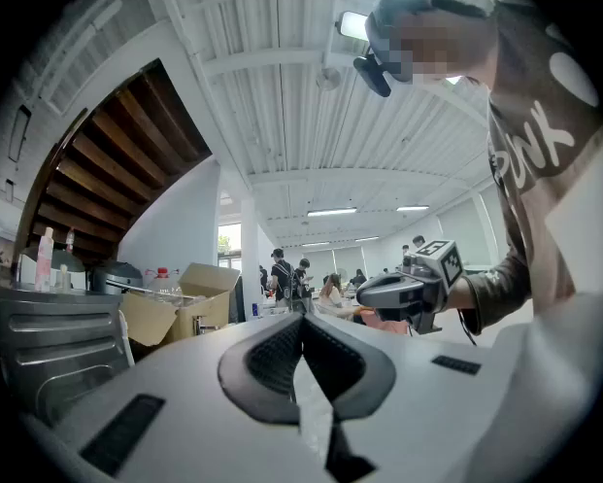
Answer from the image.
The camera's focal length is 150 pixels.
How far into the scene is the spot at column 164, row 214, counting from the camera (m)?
1.443 m, roughly.
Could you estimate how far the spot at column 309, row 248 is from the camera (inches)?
Roughly 191.7 in from the viewpoint.
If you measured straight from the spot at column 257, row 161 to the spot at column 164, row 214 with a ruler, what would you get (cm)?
Best guess: 150.9 cm.
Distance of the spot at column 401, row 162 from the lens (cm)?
Looks like 226.5 cm.
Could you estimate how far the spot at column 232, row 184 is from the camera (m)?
That's 2.059 m.
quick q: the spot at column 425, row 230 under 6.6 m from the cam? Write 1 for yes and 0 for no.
1
